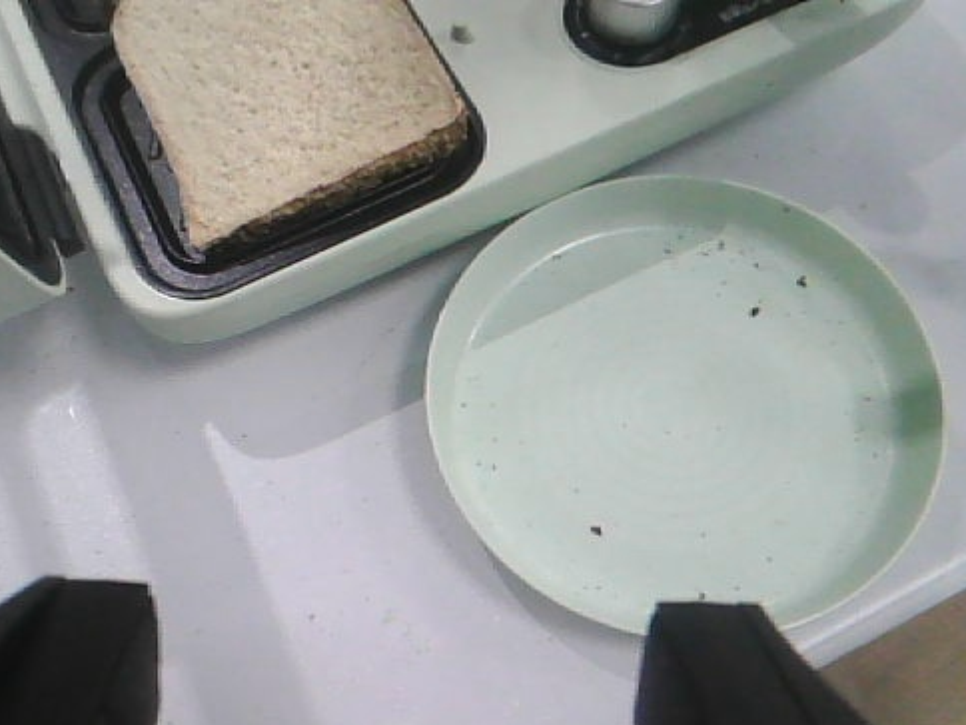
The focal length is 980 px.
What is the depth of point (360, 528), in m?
0.367
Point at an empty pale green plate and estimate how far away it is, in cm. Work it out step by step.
Position in the image: (687, 400)
Edges: (428, 413), (940, 393)
Apparent span = √((940 - 428)² + (413 - 393)²) = 512 px
Physical span ≈ 18.3 cm
Depth = focal length · physical span / apparent span = 980 · 18.3 / 512 = 35.0 cm
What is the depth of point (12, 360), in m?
0.402
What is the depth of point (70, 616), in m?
0.103
